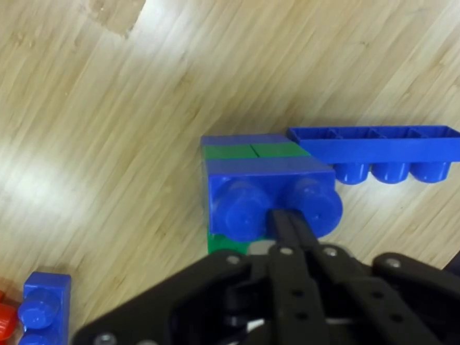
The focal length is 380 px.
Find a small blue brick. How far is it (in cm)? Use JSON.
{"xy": [250, 138], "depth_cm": 27.2}
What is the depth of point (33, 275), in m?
0.308
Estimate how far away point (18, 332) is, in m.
0.332
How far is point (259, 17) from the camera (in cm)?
26.9
